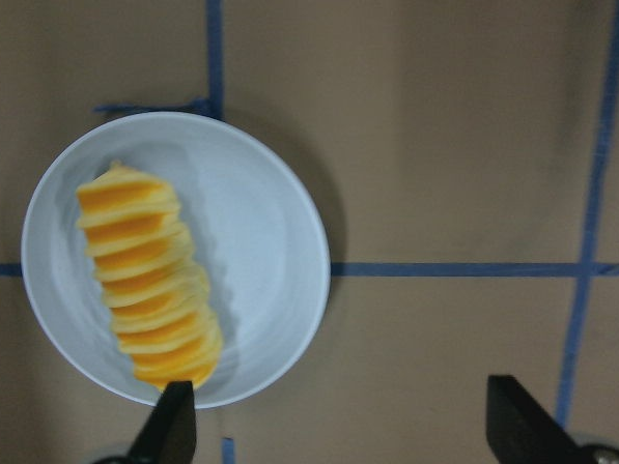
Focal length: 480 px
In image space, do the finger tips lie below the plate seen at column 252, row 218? yes
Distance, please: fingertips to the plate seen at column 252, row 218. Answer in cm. 17.9 centimeters
